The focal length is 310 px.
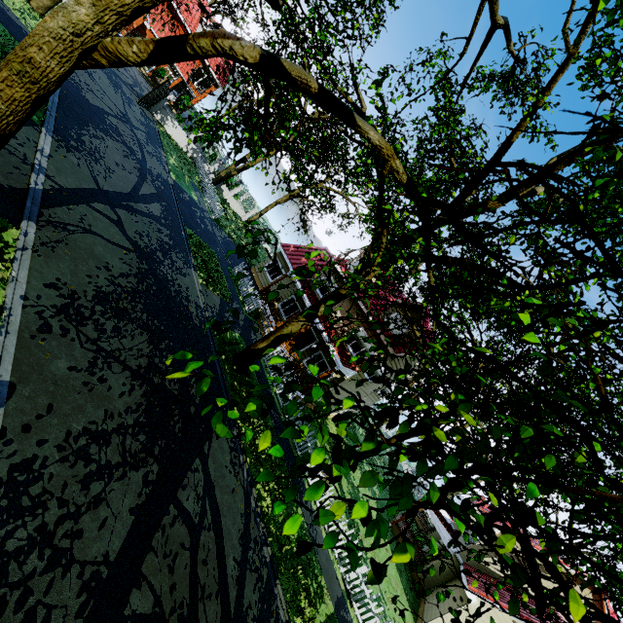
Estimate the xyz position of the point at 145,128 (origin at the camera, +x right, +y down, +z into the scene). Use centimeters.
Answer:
(-1125, -1237, 2111)

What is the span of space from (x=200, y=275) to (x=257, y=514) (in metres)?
10.7

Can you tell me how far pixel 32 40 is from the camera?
4113 mm

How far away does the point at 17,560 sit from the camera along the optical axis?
158 inches

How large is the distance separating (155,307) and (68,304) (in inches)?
126

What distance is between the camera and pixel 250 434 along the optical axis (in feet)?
6.86

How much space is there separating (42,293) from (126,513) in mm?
4737

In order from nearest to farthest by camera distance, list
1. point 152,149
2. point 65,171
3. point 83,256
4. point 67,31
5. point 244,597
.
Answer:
point 67,31
point 244,597
point 83,256
point 65,171
point 152,149

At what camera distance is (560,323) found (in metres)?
2.81

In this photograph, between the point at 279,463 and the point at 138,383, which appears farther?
the point at 279,463

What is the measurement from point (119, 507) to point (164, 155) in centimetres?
2291

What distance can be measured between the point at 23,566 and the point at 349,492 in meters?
16.7

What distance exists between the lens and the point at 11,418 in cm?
482

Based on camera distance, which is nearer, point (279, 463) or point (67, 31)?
point (67, 31)

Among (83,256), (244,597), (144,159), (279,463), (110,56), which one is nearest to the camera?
(110,56)

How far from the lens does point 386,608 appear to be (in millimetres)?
13531

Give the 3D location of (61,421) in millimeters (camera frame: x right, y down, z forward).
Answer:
(-4393, 1927, 5480)

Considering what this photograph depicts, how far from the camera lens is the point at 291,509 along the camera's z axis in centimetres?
1098

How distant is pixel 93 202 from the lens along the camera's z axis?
33.6ft

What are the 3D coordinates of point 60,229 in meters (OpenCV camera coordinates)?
(-6.54, -2.15, 8.12)

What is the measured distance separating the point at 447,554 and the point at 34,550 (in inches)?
243

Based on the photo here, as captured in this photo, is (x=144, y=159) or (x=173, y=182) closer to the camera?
(x=144, y=159)

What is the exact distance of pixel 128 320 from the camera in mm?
8578
